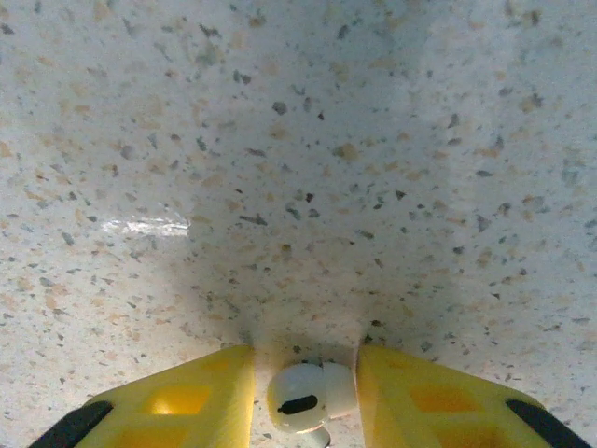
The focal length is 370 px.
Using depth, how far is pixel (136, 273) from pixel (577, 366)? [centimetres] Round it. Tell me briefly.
Between pixel (136, 273) and pixel (577, 366), the distance is 11 cm.
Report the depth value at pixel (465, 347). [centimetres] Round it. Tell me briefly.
The camera is separated from pixel (465, 347) by 9 cm.
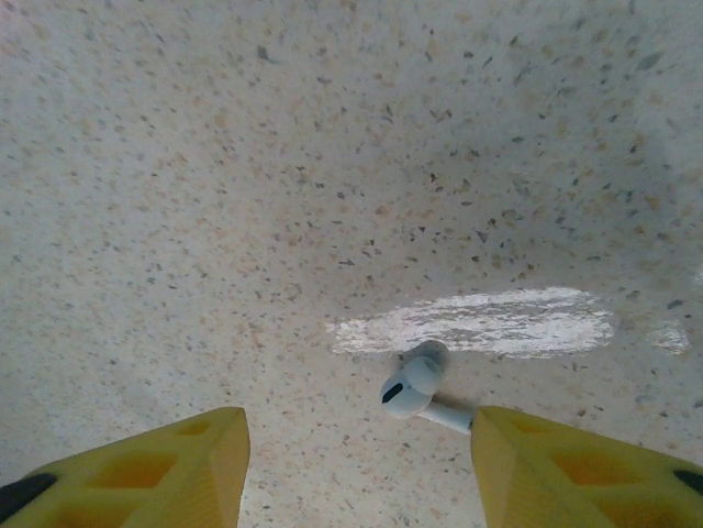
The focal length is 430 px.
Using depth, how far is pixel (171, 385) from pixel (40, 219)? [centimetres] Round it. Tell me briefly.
Between pixel (171, 385) and pixel (40, 219), the distance is 10 cm.
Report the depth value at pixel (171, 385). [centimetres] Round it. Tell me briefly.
The camera is separated from pixel (171, 385) by 21 cm.
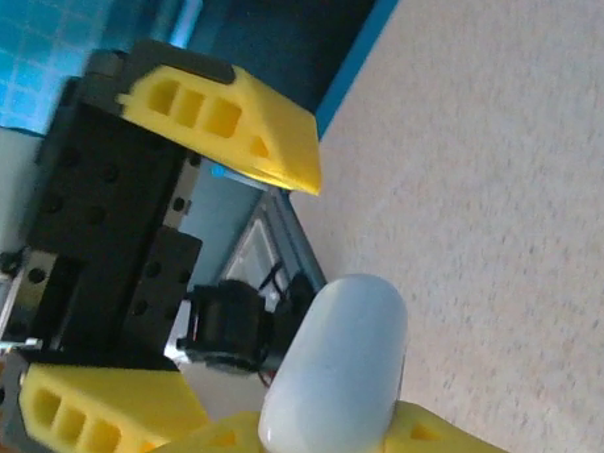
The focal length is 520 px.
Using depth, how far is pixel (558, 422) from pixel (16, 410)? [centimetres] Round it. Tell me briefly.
Between pixel (558, 422) and pixel (16, 410), the distance is 30 cm.
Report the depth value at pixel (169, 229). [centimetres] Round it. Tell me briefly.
The camera is separated from pixel (169, 229) by 20 cm.
